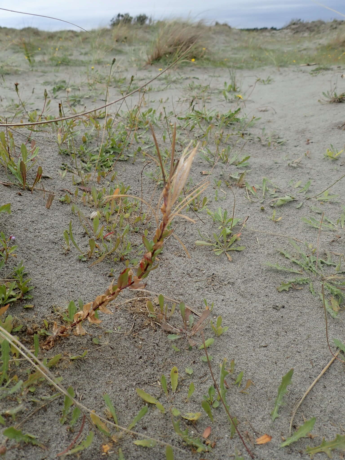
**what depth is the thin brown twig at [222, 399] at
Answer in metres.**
0.276 m

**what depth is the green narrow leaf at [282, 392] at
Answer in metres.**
0.298 m

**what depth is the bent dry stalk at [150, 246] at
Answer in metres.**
0.254 m

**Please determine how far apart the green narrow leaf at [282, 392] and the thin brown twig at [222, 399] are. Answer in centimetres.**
4.9 cm

